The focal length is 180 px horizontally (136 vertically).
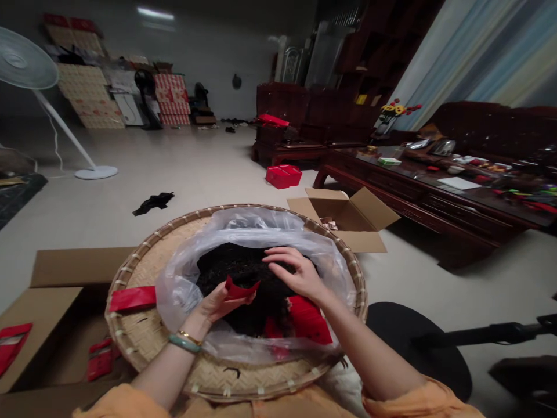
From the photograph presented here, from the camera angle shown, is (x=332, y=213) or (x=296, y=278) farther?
(x=332, y=213)

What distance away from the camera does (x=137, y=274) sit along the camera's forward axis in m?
0.508

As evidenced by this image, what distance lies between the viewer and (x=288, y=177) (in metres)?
1.845

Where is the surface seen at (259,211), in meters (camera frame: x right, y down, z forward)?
(-0.073, 0.010, 0.664)

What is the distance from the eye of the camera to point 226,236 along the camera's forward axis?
0.445 m

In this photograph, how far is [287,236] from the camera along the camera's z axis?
50.3 centimetres

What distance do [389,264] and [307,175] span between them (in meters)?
1.421

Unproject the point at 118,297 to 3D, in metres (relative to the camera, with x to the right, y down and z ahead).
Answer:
(-0.385, 0.282, 0.401)

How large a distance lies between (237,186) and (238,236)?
1.458 meters

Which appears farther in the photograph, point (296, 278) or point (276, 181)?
point (276, 181)

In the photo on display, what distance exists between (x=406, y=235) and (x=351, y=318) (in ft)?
4.648

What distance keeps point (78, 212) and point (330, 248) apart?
211.7 centimetres

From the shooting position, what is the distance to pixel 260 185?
188.6 cm

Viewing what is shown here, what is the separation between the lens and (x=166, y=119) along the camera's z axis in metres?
4.184

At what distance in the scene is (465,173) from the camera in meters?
1.451

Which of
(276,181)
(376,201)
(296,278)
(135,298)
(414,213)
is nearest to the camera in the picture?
(296,278)

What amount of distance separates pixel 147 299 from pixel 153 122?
16.825ft

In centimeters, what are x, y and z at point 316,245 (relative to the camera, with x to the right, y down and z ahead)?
(11.2, 14.4, 55.1)

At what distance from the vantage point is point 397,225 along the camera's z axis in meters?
1.448

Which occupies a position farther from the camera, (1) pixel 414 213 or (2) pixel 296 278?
(1) pixel 414 213

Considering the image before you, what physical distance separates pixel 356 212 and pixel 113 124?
5225 millimetres

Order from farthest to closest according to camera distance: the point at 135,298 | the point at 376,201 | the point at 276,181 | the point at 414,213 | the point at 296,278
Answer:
the point at 276,181
the point at 414,213
the point at 376,201
the point at 135,298
the point at 296,278

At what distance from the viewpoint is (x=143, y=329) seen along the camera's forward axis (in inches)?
15.60
